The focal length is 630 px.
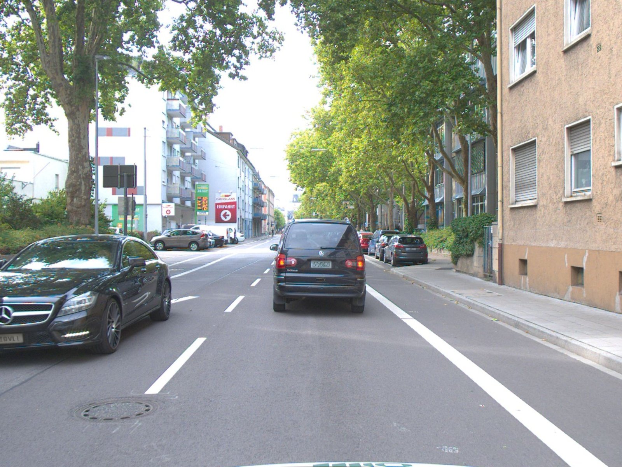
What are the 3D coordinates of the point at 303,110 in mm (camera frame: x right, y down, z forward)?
(-762, -12508, 67047)

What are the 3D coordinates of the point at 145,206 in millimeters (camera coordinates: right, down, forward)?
(-14871, -2307, 56844)

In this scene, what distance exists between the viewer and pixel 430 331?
380 inches

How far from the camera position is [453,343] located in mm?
8560

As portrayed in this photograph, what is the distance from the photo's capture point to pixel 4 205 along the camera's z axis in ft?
66.0

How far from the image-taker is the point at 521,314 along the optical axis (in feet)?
35.9

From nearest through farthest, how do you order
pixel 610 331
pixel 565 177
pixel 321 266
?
pixel 610 331
pixel 321 266
pixel 565 177

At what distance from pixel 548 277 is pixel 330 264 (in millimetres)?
5825

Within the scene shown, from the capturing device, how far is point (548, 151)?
13.8 meters

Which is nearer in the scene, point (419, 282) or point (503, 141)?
point (503, 141)

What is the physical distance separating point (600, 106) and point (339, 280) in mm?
5739

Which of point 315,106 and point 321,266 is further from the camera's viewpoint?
point 315,106

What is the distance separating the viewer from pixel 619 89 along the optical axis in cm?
1074

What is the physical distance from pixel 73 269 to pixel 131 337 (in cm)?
119

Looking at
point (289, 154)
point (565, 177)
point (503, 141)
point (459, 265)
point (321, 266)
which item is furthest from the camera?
point (289, 154)

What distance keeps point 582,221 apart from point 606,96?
7.74 ft

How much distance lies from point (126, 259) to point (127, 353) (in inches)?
77.2

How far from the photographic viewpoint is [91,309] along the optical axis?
7698mm

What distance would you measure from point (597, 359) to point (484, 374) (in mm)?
1834

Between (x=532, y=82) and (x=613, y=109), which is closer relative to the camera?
(x=613, y=109)

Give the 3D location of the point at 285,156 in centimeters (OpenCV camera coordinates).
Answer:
(-263, -759, 6499)

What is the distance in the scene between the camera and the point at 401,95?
21740mm

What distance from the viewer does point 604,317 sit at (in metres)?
10.1
